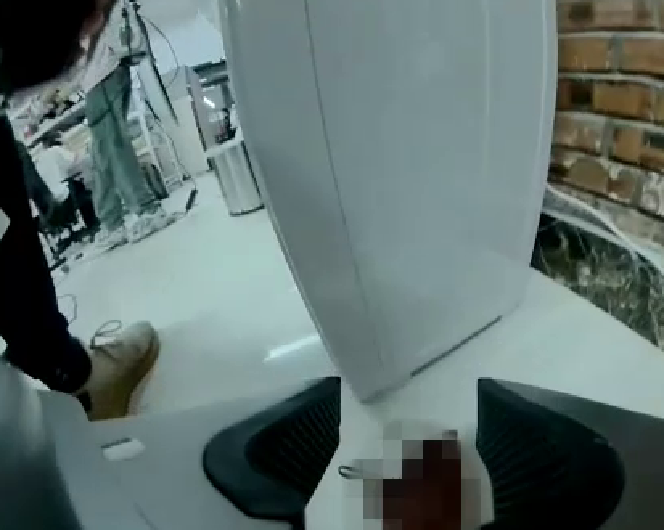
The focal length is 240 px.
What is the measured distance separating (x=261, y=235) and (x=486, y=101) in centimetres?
76.0

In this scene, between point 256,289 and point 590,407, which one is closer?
point 590,407

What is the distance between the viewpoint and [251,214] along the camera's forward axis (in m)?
1.043

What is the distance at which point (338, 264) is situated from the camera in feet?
0.548

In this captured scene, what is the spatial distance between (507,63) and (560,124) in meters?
0.240

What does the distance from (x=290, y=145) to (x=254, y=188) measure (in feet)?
3.395

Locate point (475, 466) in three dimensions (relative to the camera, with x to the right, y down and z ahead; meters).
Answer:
(0.122, 0.200, 0.166)

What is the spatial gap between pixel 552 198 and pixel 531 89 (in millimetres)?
244

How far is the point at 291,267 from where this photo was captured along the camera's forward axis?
162 millimetres

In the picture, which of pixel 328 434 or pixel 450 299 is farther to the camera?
pixel 450 299

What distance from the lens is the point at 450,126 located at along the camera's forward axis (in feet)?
0.452

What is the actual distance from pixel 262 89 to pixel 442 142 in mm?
116

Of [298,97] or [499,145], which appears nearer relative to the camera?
[298,97]

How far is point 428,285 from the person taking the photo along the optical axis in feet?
0.677

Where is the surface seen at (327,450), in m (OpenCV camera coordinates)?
(-0.006, 0.071, 0.082)

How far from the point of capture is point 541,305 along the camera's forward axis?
0.937 feet

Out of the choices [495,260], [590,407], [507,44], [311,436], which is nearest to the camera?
[590,407]

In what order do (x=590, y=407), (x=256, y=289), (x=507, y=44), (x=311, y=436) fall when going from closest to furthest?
(x=590, y=407) → (x=311, y=436) → (x=507, y=44) → (x=256, y=289)

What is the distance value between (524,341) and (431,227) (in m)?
0.243

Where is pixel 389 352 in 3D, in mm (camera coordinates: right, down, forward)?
(56, 91, 237)

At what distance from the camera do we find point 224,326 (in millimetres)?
480

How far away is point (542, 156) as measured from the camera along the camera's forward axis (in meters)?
0.171

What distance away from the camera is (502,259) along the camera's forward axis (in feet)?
0.745
